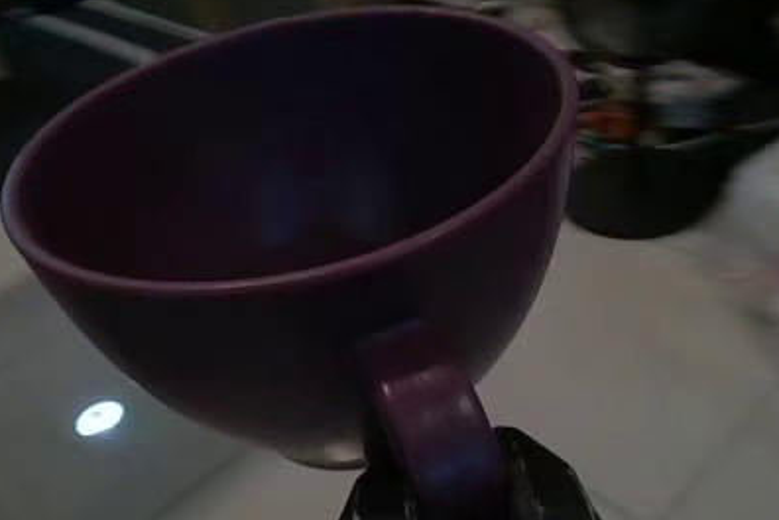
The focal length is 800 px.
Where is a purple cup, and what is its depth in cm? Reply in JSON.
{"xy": [298, 217], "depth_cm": 17.6}
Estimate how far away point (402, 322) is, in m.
0.10
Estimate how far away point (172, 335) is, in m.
0.10
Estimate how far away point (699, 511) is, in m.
1.02
